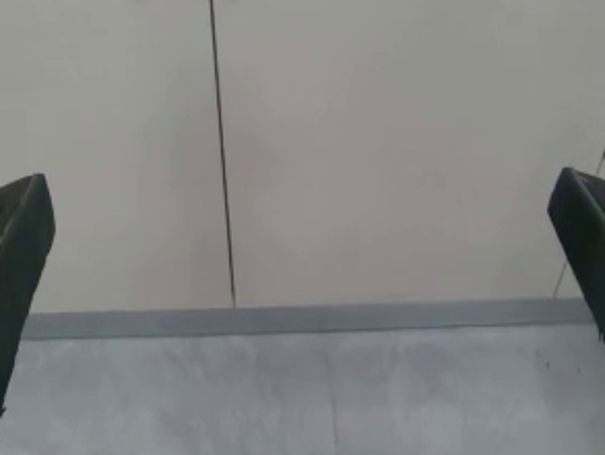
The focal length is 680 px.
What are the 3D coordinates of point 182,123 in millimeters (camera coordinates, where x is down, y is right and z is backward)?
(-109, -125, -691)

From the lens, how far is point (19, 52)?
0.619 meters

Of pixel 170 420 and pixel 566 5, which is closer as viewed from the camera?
pixel 566 5

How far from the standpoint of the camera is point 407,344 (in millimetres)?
995

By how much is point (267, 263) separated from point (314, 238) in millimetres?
72

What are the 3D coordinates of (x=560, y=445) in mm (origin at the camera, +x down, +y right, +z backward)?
(283, 334, -888)

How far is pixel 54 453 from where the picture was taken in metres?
0.851

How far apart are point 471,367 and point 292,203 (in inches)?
15.33

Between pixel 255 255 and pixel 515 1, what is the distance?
40.8 centimetres

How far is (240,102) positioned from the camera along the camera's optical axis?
2.240ft

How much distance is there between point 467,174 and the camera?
77.4cm

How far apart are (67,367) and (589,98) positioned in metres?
0.760

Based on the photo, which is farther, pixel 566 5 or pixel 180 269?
pixel 180 269

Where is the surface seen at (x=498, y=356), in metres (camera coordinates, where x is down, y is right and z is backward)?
(0.186, 0.282, -0.984)

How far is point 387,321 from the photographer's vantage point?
1010 millimetres

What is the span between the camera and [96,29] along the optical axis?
0.613m

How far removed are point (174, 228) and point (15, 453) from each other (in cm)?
37.2

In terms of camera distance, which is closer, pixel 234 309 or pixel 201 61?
pixel 201 61

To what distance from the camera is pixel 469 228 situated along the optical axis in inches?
32.83

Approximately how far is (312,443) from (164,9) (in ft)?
1.872

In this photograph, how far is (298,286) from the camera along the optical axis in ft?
2.885
